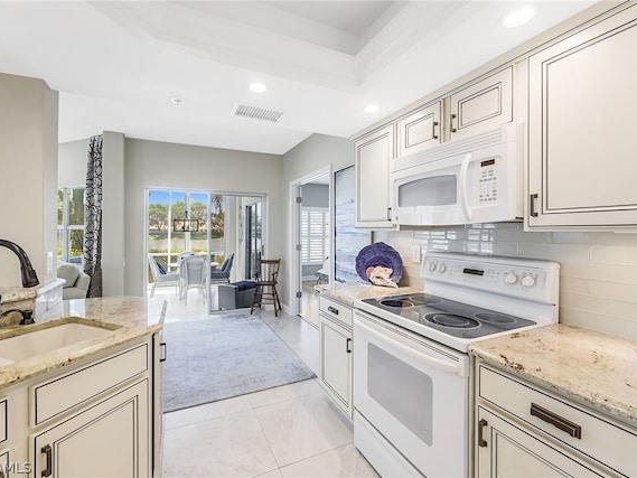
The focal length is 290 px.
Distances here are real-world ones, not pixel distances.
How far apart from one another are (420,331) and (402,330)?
5.0 inches

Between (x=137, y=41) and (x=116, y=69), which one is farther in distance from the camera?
(x=116, y=69)

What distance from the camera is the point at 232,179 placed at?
5025 millimetres

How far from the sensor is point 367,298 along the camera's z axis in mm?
1988

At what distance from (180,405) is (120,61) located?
247 centimetres

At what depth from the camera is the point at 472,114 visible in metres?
1.67

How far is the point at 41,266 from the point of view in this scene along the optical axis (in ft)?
6.24

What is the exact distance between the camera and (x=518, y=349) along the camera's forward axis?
1173 millimetres

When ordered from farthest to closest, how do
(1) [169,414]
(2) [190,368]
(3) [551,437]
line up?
(2) [190,368]
(1) [169,414]
(3) [551,437]

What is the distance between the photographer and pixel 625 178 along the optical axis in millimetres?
1129

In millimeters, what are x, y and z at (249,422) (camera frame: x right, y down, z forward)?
(-520, 1369, 2178)

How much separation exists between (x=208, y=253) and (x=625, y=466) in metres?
4.98

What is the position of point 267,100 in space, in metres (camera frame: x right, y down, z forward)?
(-0.38, -1.00, 2.12)

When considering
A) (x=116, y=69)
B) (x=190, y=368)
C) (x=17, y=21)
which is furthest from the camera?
(x=190, y=368)

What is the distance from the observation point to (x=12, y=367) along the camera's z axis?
93 cm

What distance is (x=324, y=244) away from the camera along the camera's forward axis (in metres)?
7.57

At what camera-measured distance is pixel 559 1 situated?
47.0 inches

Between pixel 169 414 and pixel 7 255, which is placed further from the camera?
pixel 169 414

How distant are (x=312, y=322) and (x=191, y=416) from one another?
96.8 inches

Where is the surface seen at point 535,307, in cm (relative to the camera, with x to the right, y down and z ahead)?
(110, 35, 153)

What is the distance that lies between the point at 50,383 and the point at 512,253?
2.20m

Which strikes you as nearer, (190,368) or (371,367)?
(371,367)

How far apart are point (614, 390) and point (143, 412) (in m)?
1.81
